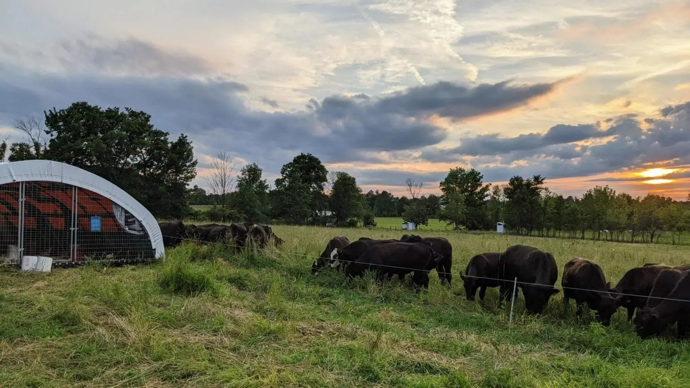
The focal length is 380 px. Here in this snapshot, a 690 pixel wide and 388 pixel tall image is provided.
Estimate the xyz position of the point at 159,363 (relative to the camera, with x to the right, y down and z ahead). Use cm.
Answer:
(-244, 223, 504)

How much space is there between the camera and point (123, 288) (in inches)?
332

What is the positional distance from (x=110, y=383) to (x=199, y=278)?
4.33 m

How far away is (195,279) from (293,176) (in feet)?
160

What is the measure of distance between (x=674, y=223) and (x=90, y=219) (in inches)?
2280

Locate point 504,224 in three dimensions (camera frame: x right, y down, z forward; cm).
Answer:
(2279, 440, 5494)

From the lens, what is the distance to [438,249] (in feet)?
41.7

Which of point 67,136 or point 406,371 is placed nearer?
point 406,371

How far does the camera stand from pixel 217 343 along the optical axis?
5.83 metres

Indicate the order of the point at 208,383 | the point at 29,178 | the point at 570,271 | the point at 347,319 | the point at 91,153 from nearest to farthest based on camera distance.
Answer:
the point at 208,383 < the point at 347,319 < the point at 570,271 < the point at 29,178 < the point at 91,153

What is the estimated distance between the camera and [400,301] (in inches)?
358

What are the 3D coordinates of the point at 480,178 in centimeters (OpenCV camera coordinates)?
(2404, -274, 6794)

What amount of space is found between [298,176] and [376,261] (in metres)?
47.2

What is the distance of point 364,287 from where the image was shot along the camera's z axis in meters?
10.2

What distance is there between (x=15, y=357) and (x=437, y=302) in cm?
761

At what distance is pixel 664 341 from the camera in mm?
6621

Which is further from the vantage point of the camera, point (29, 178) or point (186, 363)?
point (29, 178)

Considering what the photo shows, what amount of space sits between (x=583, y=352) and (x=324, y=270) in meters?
7.24

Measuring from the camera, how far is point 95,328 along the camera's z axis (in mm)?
6195

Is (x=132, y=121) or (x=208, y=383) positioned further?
(x=132, y=121)

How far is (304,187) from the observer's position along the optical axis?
182ft

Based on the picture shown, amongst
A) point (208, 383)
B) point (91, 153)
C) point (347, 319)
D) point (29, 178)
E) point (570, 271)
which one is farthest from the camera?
point (91, 153)

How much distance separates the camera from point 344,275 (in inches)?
445
